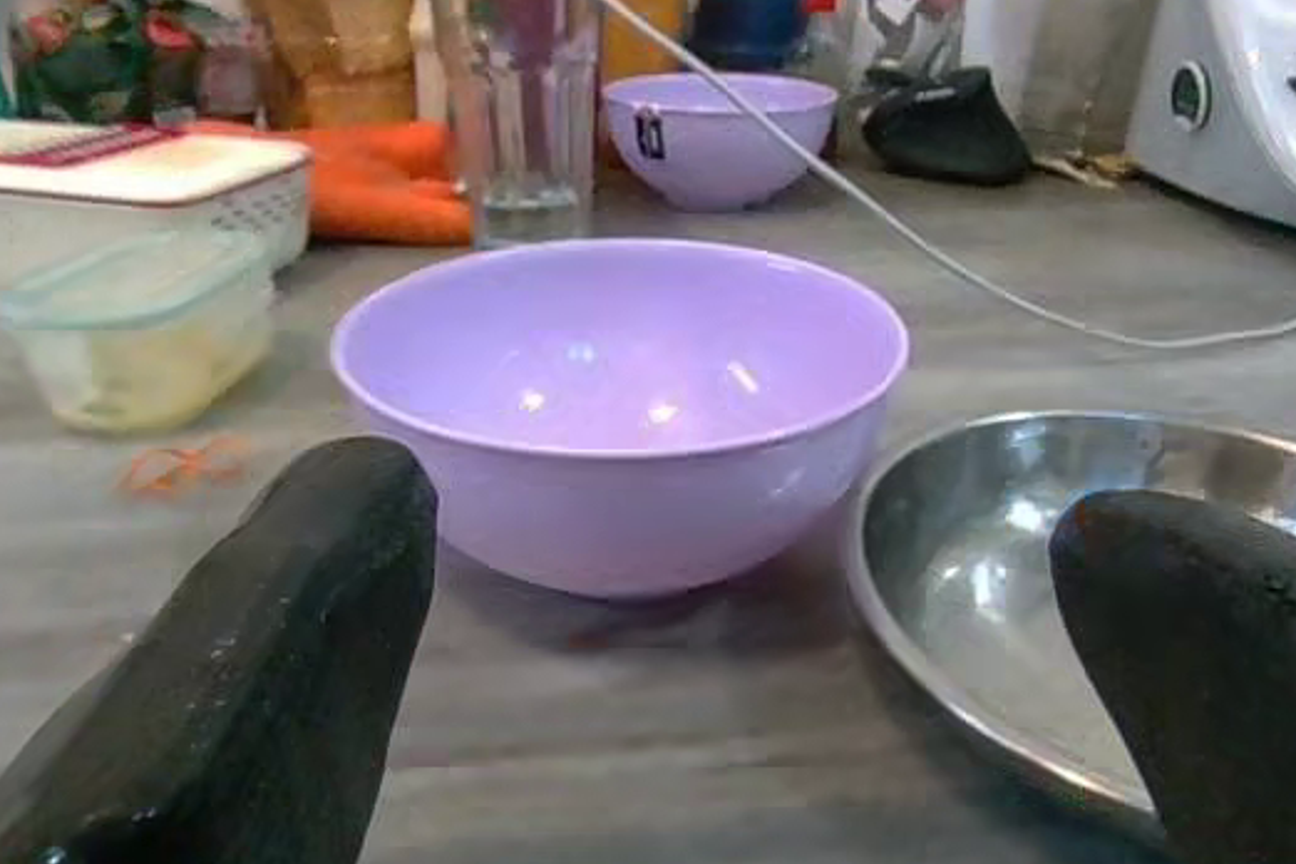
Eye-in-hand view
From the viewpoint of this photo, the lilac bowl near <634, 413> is 30.3 cm away.
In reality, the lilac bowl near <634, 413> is 11.3 cm wide.
